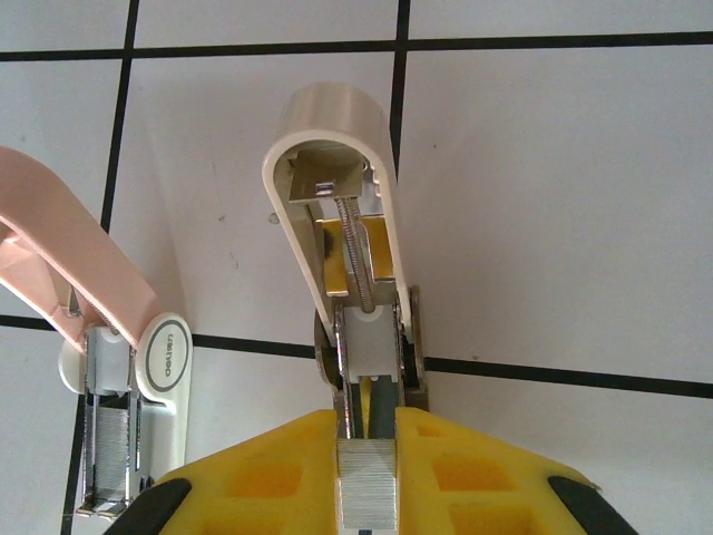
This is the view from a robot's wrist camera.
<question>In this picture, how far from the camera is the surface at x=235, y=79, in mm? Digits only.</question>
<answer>151</answer>
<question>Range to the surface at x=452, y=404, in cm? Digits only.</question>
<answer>13</answer>
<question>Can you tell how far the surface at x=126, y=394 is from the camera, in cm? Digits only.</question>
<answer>13</answer>
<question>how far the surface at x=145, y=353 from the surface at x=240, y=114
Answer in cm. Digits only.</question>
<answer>8</answer>
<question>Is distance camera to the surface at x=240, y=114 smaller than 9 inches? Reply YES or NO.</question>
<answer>YES</answer>
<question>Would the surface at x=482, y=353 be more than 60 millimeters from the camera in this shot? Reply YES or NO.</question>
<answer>YES</answer>
